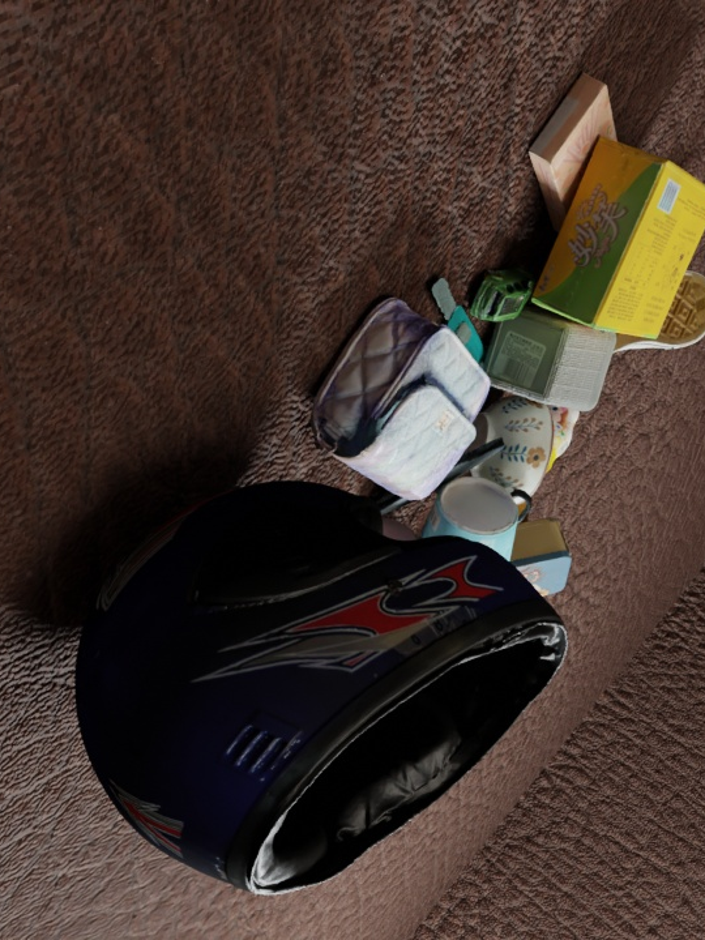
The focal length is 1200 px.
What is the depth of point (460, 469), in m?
1.128
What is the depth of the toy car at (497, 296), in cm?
108.3
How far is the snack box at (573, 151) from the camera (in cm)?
106.1
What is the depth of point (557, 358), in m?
1.124
